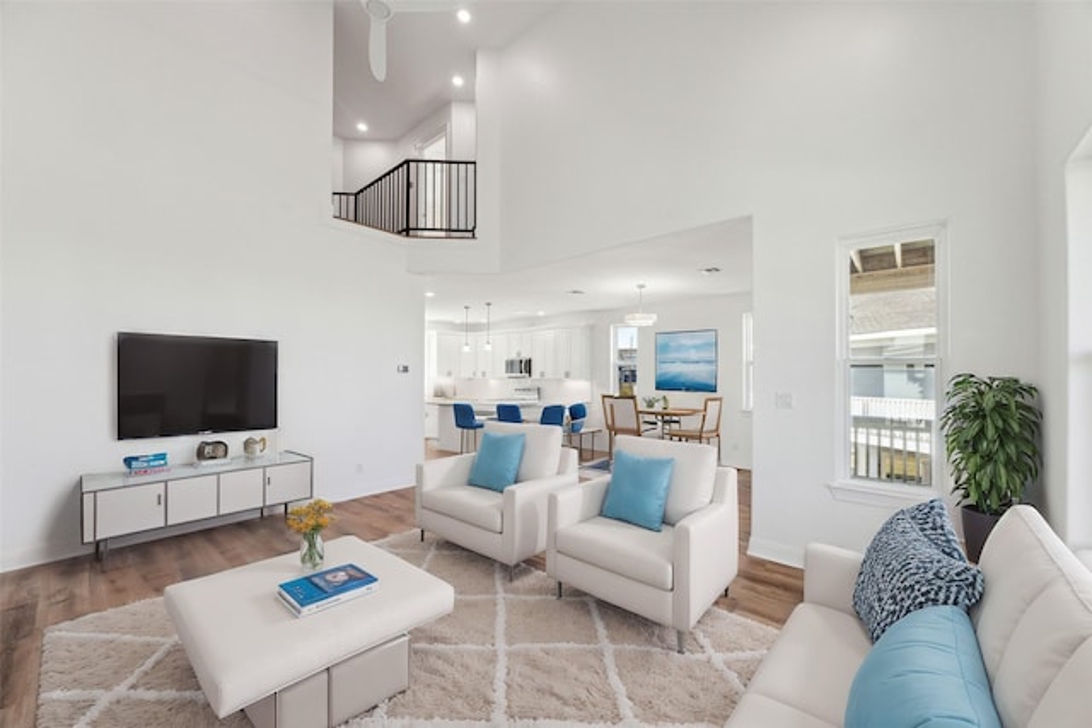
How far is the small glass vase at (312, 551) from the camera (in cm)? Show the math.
Edges: (313, 531), (313, 571)
Real size ≈ 18.8 cm
Apparent size = 571 - 531 = 40 px
Focal length ≈ 500 px
Depth = focal length × real size / apparent size = 500 × 18.8 / 40 = 235.0 cm
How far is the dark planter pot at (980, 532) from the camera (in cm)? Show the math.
Edges: (973, 506), (974, 563)
Real size ≈ 30.1 cm
Apparent size = √((974 - 973)² + (563 - 506)²) = 57 px
Depth = focal length × real size / apparent size = 500 × 30.1 / 57 = 264.0 cm
